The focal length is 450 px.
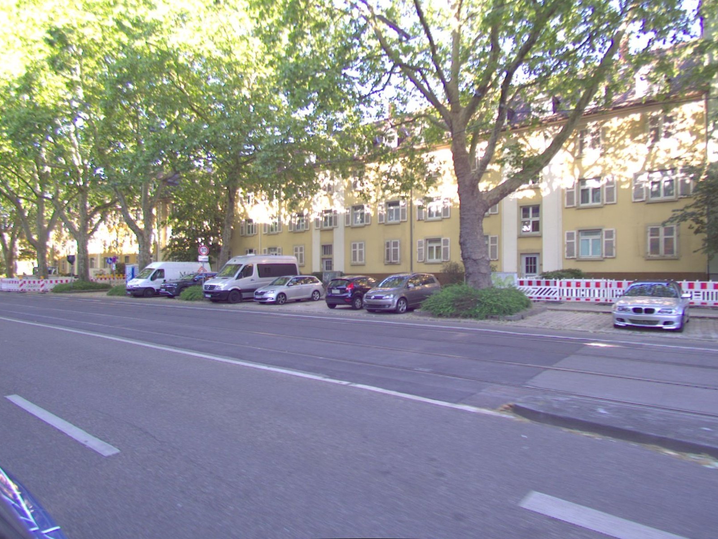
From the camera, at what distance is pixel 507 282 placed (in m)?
18.8

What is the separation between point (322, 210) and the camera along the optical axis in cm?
3804

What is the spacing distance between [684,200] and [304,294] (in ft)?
66.4

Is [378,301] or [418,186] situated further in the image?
[418,186]

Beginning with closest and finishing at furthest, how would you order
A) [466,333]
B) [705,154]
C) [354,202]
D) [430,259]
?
[466,333]
[705,154]
[430,259]
[354,202]

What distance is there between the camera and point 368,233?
35096mm

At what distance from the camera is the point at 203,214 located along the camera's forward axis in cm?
4184

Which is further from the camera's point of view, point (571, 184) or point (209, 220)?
point (209, 220)

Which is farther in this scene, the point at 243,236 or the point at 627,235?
the point at 243,236

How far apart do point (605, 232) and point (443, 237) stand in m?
10.1

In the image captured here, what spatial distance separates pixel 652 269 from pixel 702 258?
217 cm

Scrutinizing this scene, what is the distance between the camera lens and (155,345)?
360 inches

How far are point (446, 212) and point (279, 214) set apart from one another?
17160 millimetres

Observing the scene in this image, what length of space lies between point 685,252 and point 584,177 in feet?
20.9

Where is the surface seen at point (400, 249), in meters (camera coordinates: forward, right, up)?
(33.20, 3.07, 1.41)

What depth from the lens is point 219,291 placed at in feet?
77.6

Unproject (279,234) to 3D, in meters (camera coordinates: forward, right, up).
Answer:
(41.44, -7.32, 3.15)

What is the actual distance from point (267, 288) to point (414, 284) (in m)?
8.45

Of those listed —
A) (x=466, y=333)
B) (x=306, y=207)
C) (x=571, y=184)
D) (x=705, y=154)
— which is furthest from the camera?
(x=306, y=207)

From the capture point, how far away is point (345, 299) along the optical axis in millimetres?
19219

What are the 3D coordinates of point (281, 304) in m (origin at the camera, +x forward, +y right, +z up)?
(23.14, -4.01, -1.75)

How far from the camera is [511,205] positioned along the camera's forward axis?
27.9 meters

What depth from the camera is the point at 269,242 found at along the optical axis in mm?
42391
